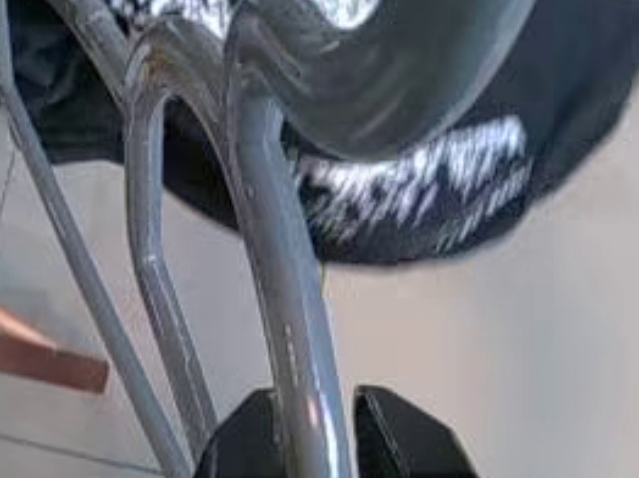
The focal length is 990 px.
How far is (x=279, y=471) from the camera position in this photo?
0.08m

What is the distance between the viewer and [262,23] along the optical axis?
0.08 m

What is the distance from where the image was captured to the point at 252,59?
0.08m

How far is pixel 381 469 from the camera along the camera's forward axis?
0.08 metres

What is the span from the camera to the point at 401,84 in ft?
0.22

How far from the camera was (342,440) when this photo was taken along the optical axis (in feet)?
0.28

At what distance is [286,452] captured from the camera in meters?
0.08

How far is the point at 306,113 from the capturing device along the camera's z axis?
0.232 feet
